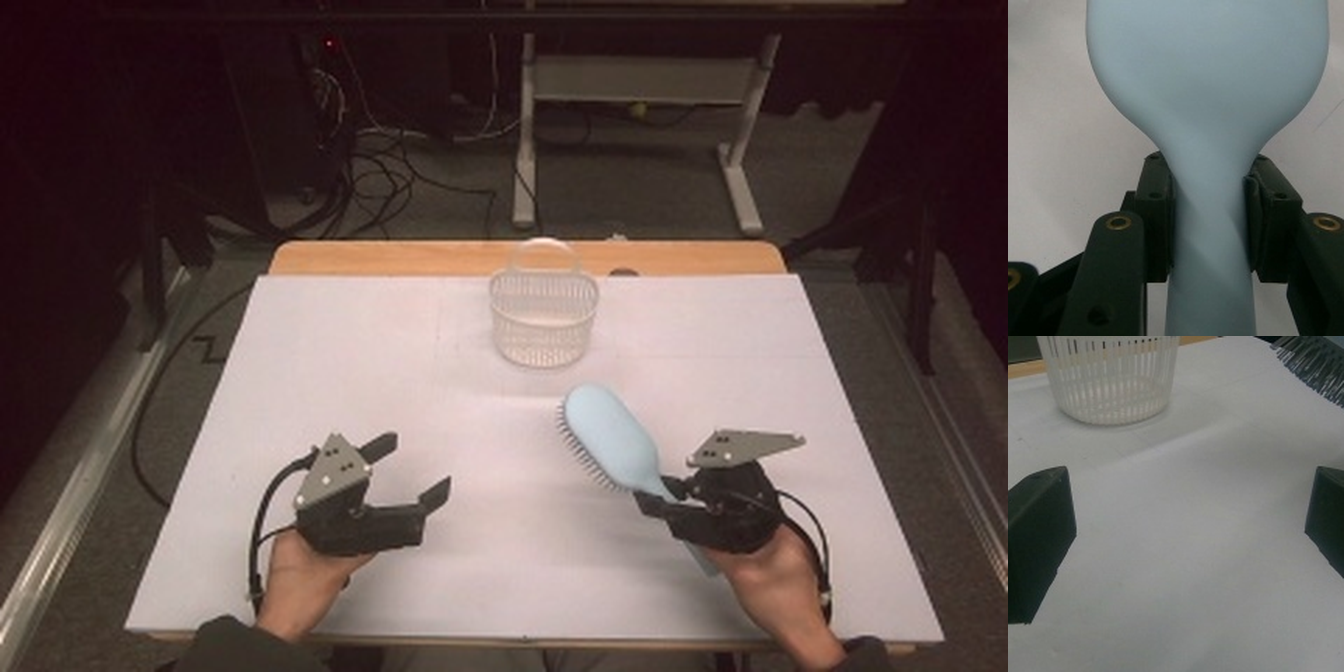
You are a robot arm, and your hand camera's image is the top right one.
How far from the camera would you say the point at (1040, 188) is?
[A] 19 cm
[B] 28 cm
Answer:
A
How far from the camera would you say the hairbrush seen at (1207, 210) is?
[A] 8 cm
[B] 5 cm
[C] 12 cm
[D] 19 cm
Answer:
A
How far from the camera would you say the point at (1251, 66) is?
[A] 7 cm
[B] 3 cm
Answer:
A
